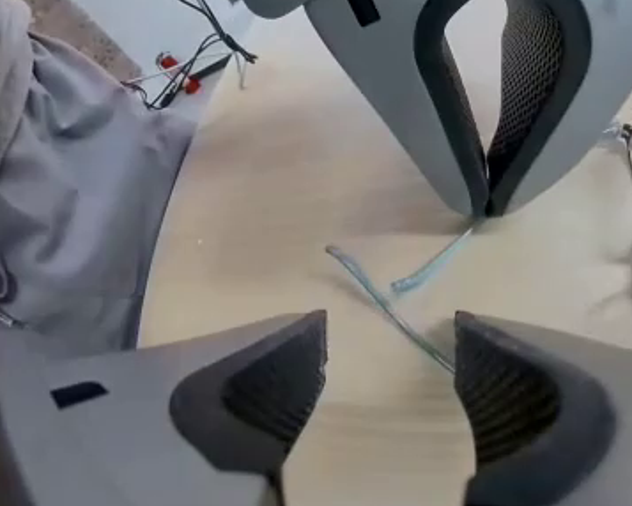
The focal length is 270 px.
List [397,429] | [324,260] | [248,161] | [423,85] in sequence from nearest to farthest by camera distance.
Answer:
[423,85], [397,429], [324,260], [248,161]

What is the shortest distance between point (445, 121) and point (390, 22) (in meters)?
0.046

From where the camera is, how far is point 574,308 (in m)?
0.094

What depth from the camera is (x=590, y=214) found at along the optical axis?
94 mm

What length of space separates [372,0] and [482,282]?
13.7 centimetres

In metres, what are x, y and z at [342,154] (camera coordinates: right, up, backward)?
(0.017, 0.070, -0.183)

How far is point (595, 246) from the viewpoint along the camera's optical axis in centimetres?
9.2

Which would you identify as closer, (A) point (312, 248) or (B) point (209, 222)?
(A) point (312, 248)

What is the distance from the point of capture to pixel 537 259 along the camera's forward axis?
10.8cm

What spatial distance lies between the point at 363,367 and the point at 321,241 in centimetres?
7.8

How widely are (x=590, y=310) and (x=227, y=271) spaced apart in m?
0.229

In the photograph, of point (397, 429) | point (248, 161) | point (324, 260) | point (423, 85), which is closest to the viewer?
point (423, 85)

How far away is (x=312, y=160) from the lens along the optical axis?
7.69 inches

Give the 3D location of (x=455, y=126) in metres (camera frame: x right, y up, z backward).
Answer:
(0.058, 0.052, -0.093)

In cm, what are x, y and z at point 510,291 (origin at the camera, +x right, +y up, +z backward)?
(9.4, -2.4, -11.3)

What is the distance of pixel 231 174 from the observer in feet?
0.786

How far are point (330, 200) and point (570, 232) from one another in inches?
5.79

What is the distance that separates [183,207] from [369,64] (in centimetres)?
23.7

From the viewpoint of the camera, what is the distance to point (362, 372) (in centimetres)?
14.5

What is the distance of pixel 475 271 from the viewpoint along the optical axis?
0.125m

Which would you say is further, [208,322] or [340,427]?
[208,322]

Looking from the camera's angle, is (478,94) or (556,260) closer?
(556,260)

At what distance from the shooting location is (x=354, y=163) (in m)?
0.176
